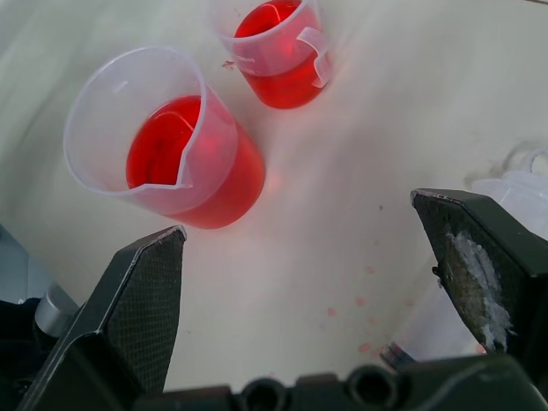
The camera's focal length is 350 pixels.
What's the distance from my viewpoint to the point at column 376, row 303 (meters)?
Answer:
~0.212 m
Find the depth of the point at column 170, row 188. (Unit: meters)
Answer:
~0.181 m
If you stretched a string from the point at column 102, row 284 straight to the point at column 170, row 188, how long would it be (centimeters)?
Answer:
~11.8 cm
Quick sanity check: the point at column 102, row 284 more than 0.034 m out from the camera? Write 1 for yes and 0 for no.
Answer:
1
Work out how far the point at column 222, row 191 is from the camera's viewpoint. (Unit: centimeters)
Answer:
~21.4 cm
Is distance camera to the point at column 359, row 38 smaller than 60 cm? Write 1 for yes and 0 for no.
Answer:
1
